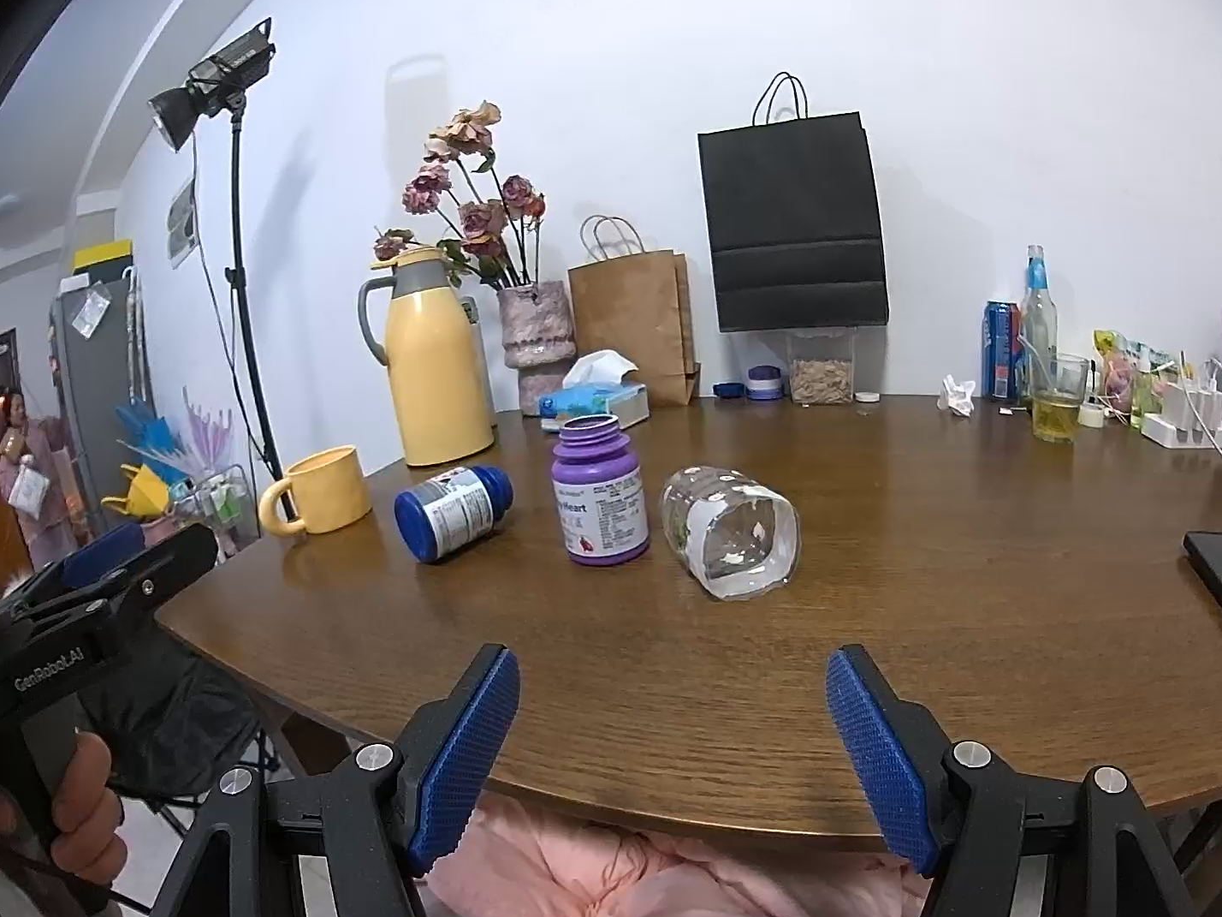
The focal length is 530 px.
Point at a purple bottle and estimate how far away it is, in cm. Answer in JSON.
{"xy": [601, 503], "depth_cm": 35.8}
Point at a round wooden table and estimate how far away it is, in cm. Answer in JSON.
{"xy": [939, 580], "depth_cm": 30.9}
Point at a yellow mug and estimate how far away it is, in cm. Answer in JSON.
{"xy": [323, 491], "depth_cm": 49.1}
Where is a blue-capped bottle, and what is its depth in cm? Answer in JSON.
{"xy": [451, 513], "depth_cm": 39.8}
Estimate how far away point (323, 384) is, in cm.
120.1
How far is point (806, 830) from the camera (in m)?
0.166
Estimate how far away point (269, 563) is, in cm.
44.7
